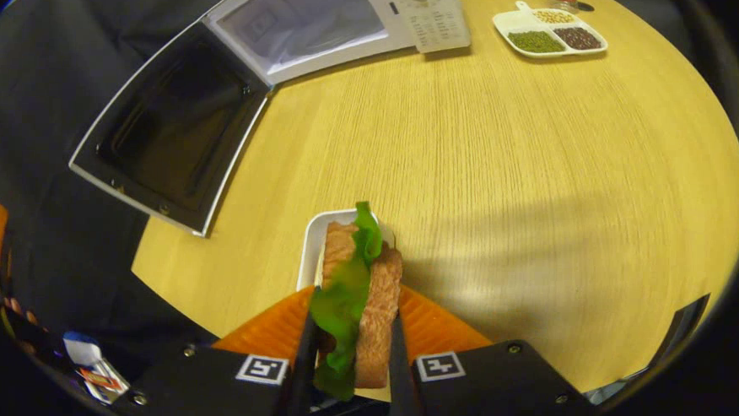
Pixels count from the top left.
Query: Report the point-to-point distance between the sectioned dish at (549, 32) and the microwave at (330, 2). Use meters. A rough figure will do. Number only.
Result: 0.35
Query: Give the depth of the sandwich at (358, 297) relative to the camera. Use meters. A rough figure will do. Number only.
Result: 0.12
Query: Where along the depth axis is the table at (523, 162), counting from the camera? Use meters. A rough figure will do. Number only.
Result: 0.22
